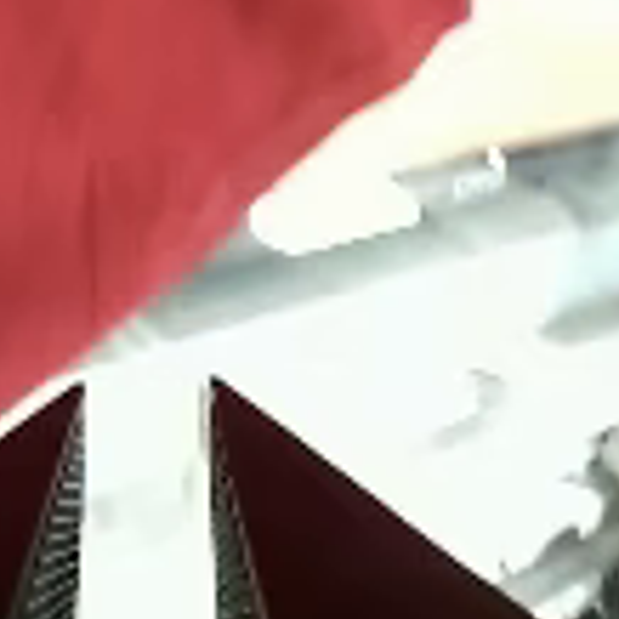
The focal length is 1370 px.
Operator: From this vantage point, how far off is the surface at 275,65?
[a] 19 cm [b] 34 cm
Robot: b
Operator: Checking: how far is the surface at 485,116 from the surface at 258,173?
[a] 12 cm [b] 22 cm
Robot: a
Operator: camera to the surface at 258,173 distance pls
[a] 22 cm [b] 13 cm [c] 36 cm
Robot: c
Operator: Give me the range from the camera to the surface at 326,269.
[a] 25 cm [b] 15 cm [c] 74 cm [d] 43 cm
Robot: d
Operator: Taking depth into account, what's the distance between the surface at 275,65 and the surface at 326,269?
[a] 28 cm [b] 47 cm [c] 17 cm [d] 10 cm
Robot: d
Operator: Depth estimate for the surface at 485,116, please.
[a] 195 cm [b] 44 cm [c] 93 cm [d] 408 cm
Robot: b
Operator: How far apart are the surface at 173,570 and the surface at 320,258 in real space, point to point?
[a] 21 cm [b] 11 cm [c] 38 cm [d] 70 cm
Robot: b
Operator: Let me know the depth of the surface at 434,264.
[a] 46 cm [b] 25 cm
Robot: a
